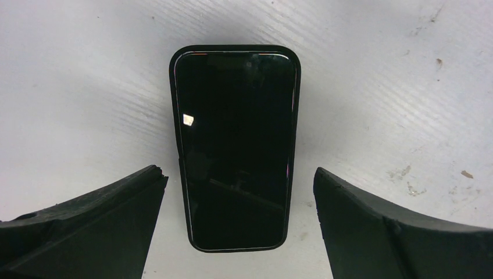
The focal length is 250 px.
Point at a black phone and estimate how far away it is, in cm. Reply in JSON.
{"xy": [235, 81], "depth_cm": 14.6}
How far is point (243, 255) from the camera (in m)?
0.216
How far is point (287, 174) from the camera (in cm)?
17.3
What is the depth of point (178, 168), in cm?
18.1
